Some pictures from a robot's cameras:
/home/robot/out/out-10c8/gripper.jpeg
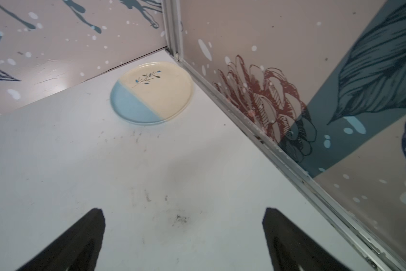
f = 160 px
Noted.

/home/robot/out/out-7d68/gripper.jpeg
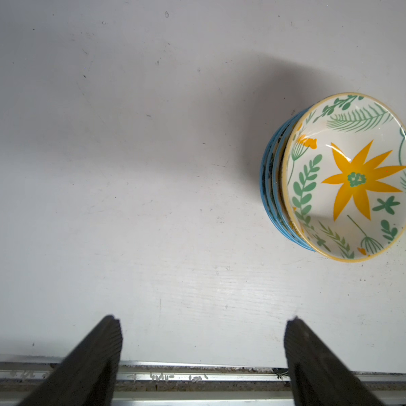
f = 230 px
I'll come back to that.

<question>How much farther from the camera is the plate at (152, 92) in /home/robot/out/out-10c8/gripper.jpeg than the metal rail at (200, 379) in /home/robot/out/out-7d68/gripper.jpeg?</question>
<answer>14.0 centimeters</answer>
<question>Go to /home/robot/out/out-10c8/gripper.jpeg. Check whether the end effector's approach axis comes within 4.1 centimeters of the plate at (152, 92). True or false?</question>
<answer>false</answer>
